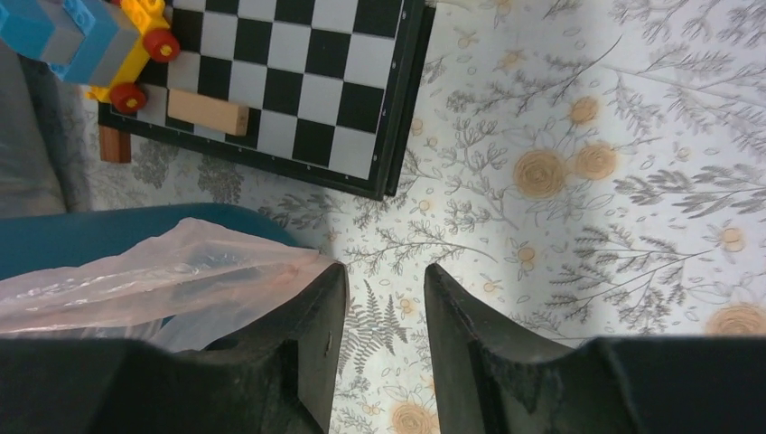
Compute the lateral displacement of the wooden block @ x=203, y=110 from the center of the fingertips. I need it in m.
left 0.16
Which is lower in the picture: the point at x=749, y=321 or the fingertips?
The point at x=749, y=321.
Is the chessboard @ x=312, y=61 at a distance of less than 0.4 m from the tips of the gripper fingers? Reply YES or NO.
YES.
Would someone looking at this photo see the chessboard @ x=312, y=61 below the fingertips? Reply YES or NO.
NO.
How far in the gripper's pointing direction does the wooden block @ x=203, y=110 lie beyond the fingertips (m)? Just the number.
0.21
